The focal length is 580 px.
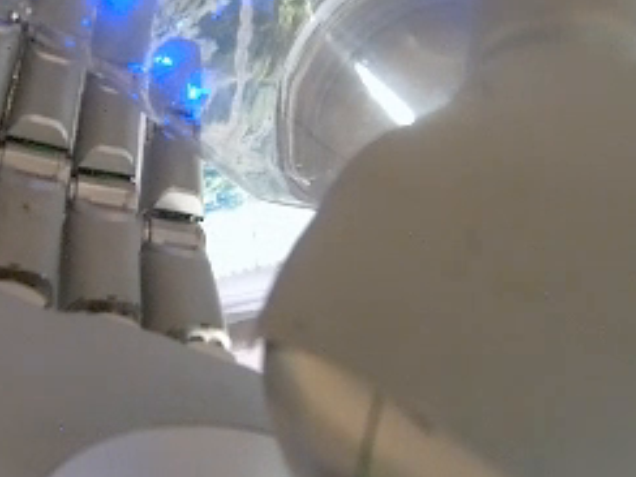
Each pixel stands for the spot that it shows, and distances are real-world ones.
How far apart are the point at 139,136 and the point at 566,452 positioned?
93 millimetres

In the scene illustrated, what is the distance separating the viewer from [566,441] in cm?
5.7

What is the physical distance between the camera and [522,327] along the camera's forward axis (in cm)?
6.0

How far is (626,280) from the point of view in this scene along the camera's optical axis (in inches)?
2.49

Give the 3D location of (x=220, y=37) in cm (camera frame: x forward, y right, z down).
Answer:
(12.2, -2.2, -4.0)

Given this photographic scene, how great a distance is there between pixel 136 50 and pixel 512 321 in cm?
8.9

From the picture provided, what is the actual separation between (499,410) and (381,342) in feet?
0.036

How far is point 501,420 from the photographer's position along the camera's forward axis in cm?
5.7

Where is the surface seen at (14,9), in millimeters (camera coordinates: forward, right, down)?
(103, -60, -42)

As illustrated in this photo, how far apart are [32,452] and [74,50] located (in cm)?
8.0

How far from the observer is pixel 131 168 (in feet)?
0.379

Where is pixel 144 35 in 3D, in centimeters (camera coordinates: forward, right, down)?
(11.5, -3.6, -3.9)

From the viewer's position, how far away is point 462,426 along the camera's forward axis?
5.6 centimetres

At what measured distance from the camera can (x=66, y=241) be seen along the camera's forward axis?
4.10 inches

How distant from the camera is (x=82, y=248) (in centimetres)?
10.4

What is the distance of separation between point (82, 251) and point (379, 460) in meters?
0.070

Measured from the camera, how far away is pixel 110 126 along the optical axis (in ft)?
0.373
